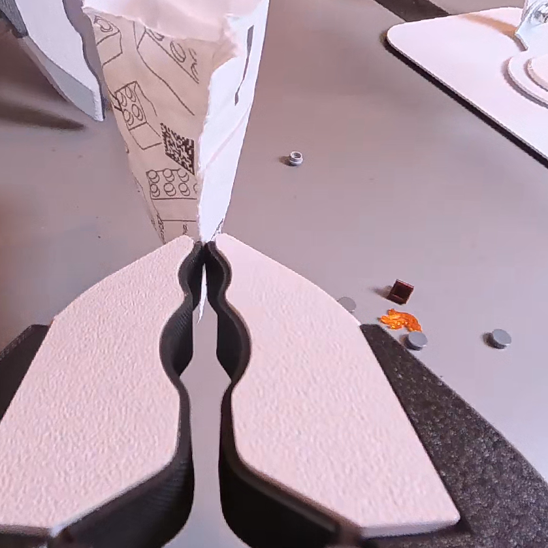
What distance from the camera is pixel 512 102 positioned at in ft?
1.197

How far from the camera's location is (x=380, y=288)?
0.241m

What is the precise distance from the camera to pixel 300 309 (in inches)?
4.00

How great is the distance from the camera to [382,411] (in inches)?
3.22

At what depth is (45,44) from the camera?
235 mm

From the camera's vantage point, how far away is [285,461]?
0.072m

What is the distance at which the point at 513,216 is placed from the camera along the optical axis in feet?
0.954

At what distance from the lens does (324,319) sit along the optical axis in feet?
0.328
